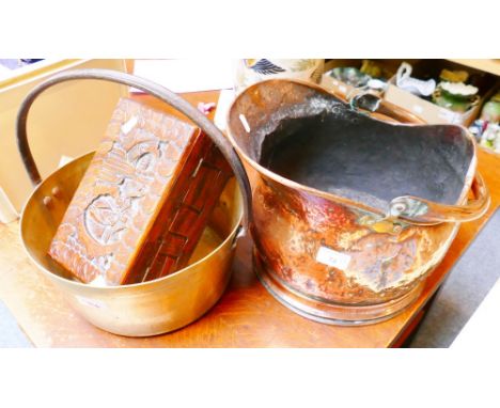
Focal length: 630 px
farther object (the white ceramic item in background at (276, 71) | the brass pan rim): The white ceramic item in background.
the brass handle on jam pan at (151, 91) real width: 266 millimeters.
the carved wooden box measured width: 182 millimeters.
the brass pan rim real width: 251 millimeters.
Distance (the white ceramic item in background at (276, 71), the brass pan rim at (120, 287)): 638 millimeters.
